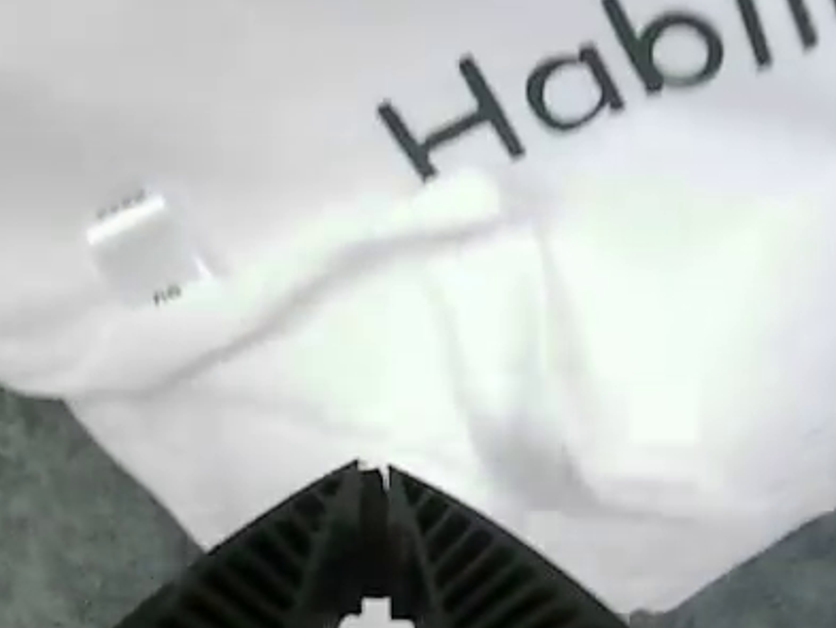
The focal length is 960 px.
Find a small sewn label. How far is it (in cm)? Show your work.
Location: (145, 252)
Edge pixels: (117, 204), (175, 301)
Span in the image = √((175 − 117)² + (301 − 204)²) = 113 px
Real span ≈ 2.0 cm
Depth = focal length × real span ÷ span in the image = 960 × 2.0 ÷ 113 = 17.0 cm
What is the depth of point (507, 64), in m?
0.165
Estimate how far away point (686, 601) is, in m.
0.214
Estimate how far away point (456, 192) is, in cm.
17.3
